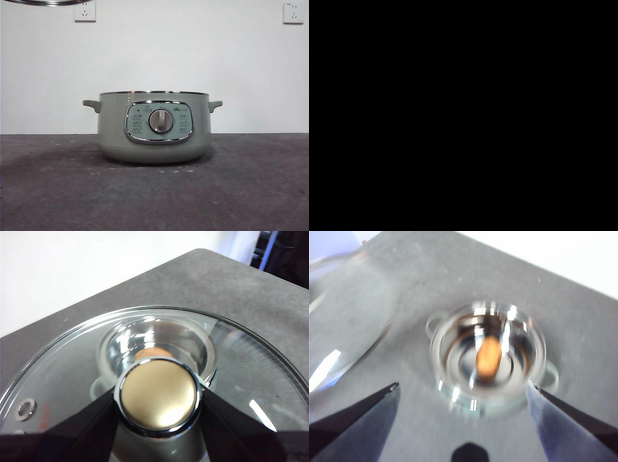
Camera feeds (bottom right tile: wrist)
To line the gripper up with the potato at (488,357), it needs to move 5 centimeters to the right.
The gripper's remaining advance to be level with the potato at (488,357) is 32 centimeters.
